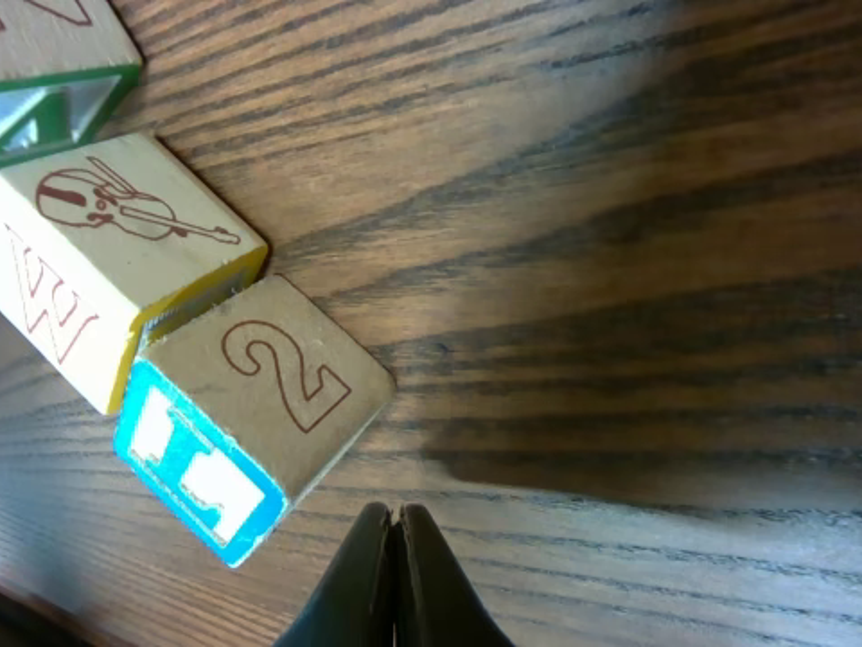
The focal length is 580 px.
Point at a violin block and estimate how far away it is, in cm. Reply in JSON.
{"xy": [119, 248], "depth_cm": 8.4}
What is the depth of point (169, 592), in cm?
20.4
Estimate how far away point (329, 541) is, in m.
0.137
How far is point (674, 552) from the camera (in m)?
0.089
